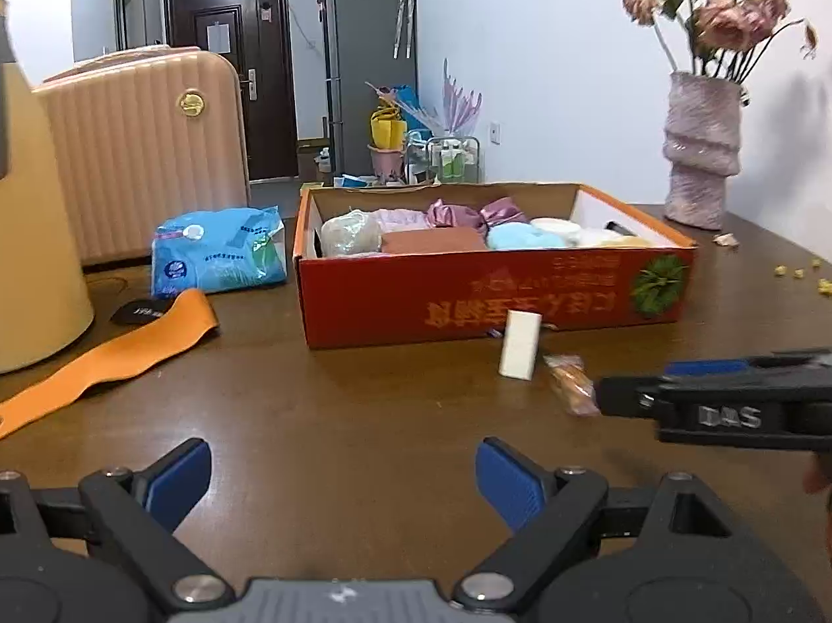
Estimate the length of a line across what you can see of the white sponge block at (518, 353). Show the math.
Actual span ≈ 4.5 cm
Opposite edges: (515, 379), (525, 311)
Apparent span = √((525 - 515)² + (379 - 311)²) = 69 px
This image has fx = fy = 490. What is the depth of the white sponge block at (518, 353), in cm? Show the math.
Distance = focal length · actual span / apparent span = 490 · 4.5 / 69 = 32.0 cm
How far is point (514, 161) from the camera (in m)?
1.727
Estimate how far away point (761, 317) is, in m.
0.357
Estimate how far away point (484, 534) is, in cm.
20.3
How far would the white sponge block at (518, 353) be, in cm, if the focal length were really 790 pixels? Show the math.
Distance = focal length · actual span / apparent span = 790 · 4.5 / 69 = 51.5 cm
